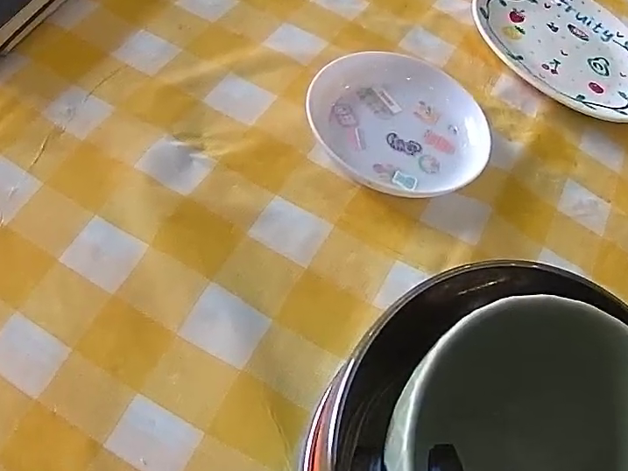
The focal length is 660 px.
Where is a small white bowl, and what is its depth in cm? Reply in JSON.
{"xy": [392, 118], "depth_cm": 33.6}
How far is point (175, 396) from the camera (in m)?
0.238
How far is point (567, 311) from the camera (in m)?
0.176
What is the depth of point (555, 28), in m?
0.426
